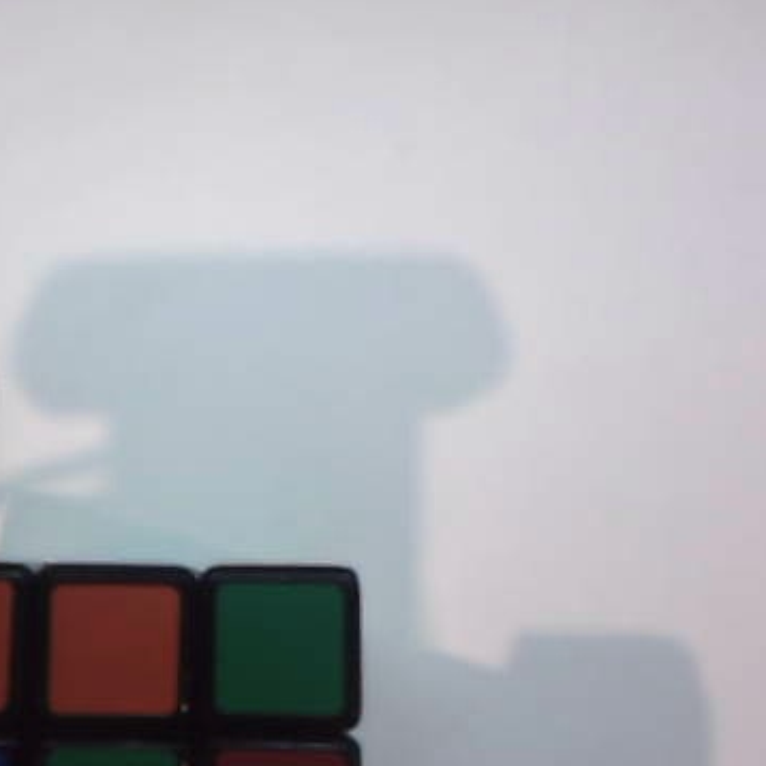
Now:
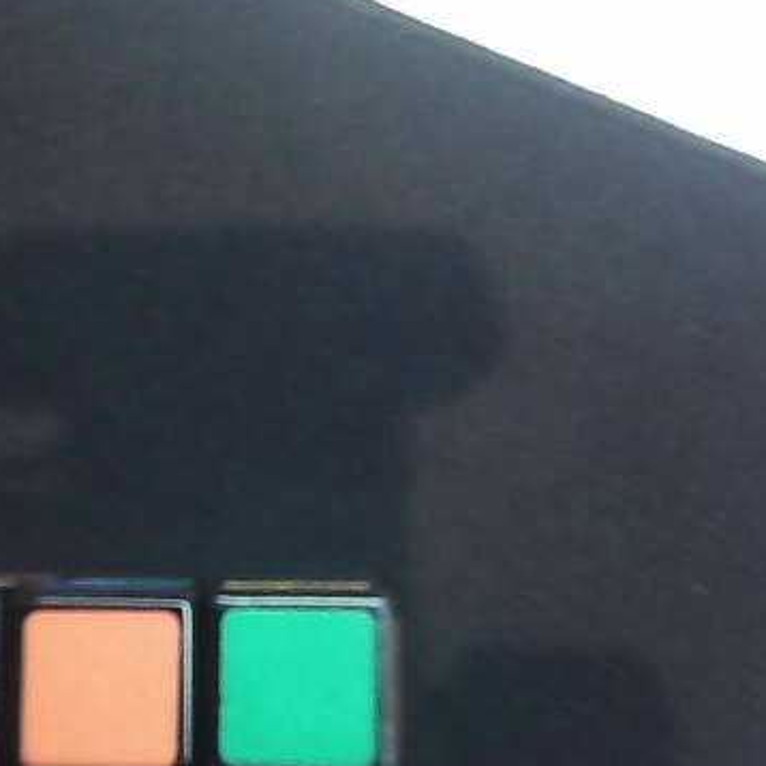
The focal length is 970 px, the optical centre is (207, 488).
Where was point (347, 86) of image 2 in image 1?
out of view
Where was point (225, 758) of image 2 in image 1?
moved
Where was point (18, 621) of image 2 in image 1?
moved
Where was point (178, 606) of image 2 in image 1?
moved
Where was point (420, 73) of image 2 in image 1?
out of view
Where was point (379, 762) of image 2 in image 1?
on the gripper
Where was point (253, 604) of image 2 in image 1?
moved
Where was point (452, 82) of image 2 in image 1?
out of view
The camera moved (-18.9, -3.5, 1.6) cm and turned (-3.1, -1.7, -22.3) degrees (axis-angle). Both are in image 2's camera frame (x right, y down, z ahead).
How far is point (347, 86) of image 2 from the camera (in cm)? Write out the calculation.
Match in image 1: out of view, so can't triangulate
Depth ≈ 15.6 cm
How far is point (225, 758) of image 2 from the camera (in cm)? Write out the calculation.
Match in image 1: it moved, so can't triangulate
Depth ≈ 9.7 cm
